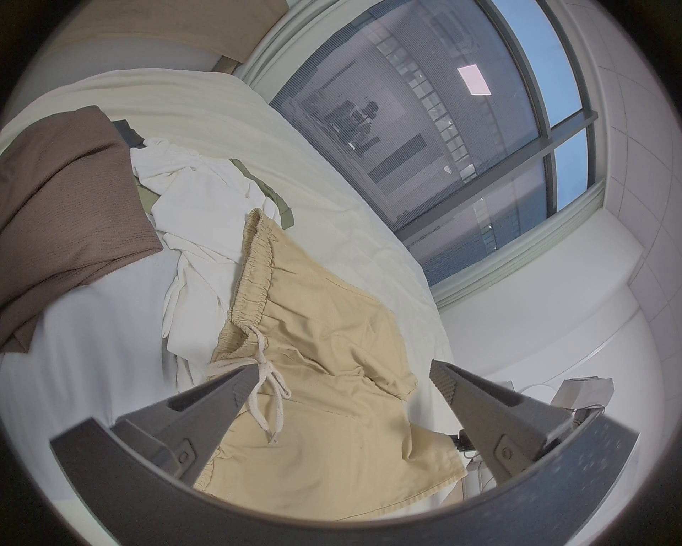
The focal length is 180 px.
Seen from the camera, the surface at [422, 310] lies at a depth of 862 mm.
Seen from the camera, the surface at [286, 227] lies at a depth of 335 mm.
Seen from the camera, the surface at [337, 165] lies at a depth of 1143 mm.
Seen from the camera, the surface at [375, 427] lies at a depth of 259 mm.
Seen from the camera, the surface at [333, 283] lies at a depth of 379 mm.
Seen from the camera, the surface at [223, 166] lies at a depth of 247 mm.
